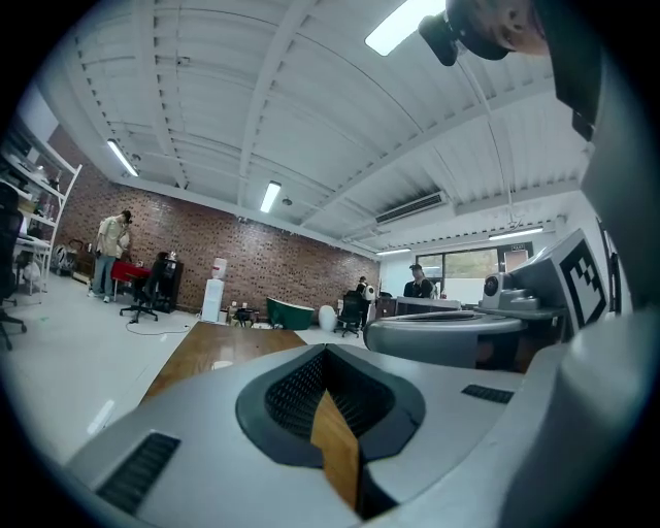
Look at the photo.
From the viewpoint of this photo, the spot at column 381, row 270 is 18.0 ft away.
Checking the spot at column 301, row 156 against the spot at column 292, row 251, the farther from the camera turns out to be the spot at column 292, row 251.
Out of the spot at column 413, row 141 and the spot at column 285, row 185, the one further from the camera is the spot at column 285, row 185.
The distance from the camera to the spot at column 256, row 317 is 9.6 ft.
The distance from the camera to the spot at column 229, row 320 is 8.8 ft.
